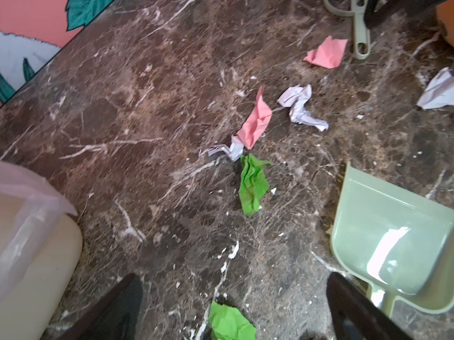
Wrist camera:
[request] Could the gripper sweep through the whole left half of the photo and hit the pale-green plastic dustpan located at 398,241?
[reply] No
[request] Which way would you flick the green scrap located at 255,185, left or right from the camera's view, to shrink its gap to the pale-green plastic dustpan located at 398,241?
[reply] Right
